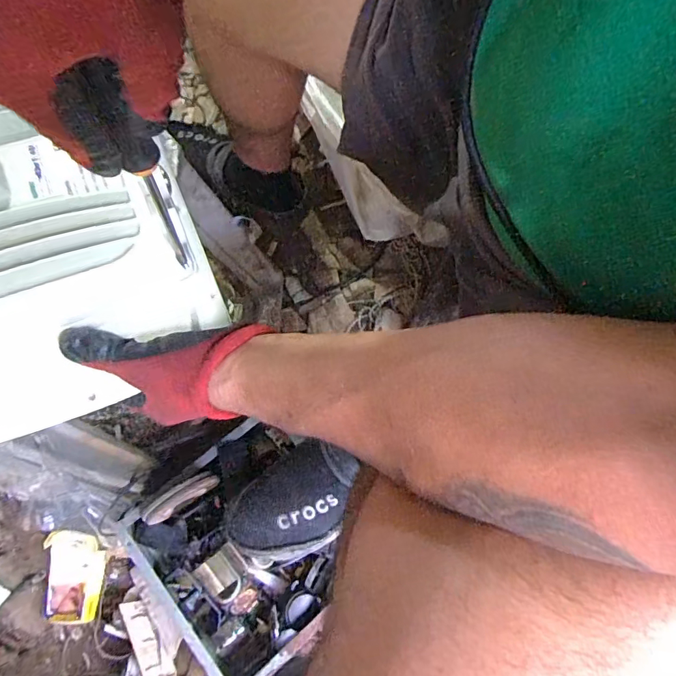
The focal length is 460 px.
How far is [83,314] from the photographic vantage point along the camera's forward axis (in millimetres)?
343

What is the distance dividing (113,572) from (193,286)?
519 mm

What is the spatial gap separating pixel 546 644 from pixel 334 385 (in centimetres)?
13.4

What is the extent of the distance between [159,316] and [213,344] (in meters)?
0.081

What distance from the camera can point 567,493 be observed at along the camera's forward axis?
15.5 cm

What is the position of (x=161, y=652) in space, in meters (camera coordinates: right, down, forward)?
(-0.231, 0.411, 0.603)

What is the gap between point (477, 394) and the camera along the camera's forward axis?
7.23 inches

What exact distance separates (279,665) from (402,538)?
0.454 meters

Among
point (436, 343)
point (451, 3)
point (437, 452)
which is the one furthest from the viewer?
point (451, 3)

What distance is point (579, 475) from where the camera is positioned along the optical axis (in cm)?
15.3

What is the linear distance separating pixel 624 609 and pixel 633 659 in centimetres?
1.5

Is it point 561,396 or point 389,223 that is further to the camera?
point 389,223

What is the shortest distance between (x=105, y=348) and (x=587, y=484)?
29.4cm

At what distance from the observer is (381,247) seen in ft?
2.564

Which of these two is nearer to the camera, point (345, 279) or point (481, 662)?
point (481, 662)

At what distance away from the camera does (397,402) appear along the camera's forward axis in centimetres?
20.7

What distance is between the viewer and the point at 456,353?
20.2 cm

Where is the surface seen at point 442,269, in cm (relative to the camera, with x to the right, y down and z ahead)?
(17.2, -11.3, 75.9)

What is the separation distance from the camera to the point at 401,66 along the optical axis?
34.8 cm

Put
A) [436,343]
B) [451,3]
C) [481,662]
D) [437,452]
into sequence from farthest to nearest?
1. [451,3]
2. [436,343]
3. [437,452]
4. [481,662]

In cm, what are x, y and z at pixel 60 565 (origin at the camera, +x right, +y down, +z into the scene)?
(-38.6, 31.6, 64.2)

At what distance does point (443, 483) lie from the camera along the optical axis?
19.0 cm

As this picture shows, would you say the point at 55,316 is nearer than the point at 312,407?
No
